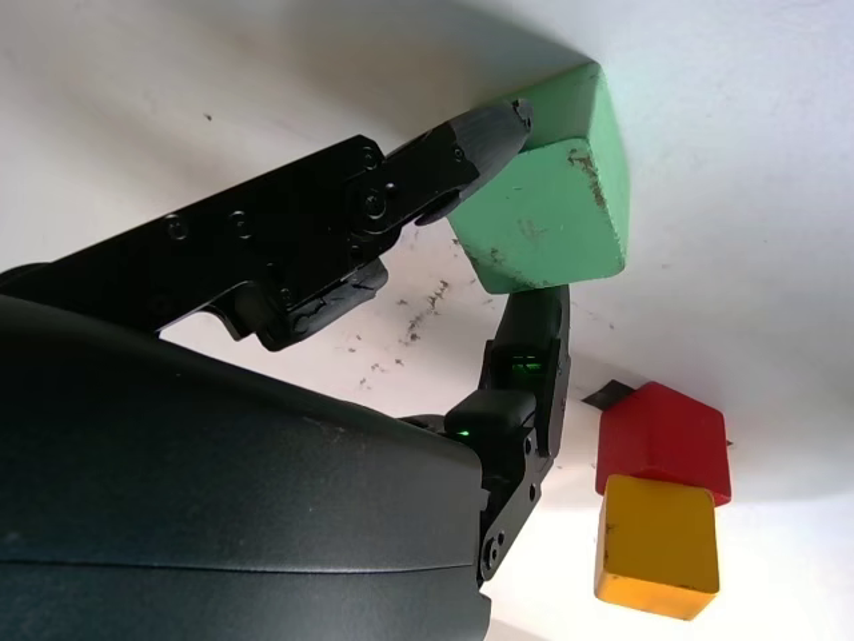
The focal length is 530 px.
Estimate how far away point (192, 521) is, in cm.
5.5
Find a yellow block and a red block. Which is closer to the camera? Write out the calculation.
Yellow block: at (657, 554), depth ≈ 22.3 cm
Red block: at (659, 434), depth ≈ 25.0 cm
Compare the depths: 22.3 < 25.0
Answer: yellow block
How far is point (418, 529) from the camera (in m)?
0.083
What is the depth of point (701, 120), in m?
0.166
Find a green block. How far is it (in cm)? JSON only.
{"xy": [579, 176], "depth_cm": 13.0}
